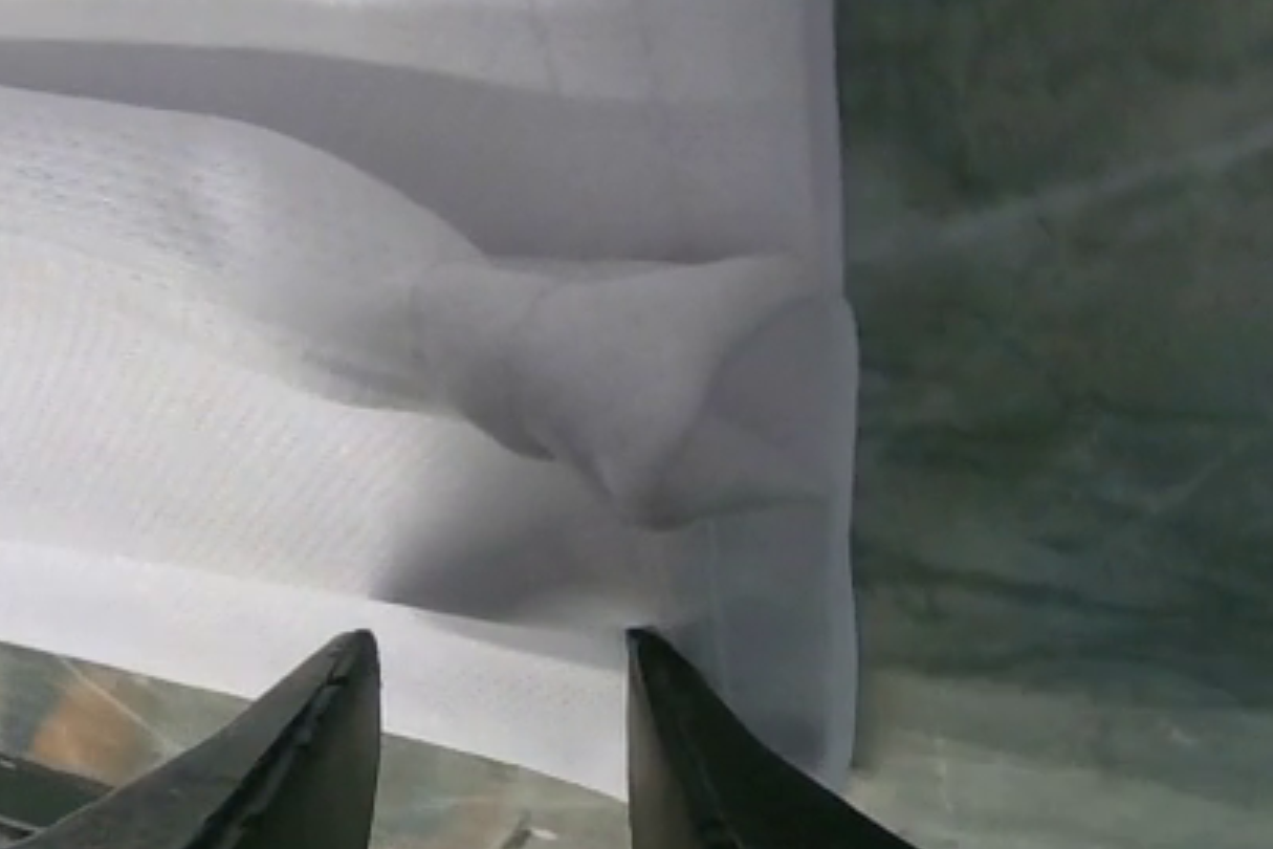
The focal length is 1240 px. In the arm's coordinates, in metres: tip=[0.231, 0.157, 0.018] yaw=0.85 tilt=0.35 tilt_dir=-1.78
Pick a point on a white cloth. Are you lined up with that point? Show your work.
White cloth: pixel (403, 306)
Where the gripper would land: (508, 637)
Offset right in the picture: about -0.007 m
Offset up in the picture: about 0.059 m
Picture right, in the arm's axes = (cos(yaw), sin(yaw)) = (cos(0.85), sin(0.85)) = (0.660, 0.751)
Picture up, in the arm's axes = (-sin(yaw), cos(yaw)) = (-0.751, 0.660)
Move = offset right * picture right + offset up * picture up = -0.007 * (0.660, 0.751) + 0.059 * (-0.751, 0.660) = (-0.049, 0.034) m
Target = tip + move = (0.231, 0.157) + (-0.049, 0.034) = (0.182, 0.191) m
Distance to move = sqrt((-0.049)^2 + 0.034^2) = 0.060 m
Lined up (within 0.02 m)? 0.060 >= 0.02, so no
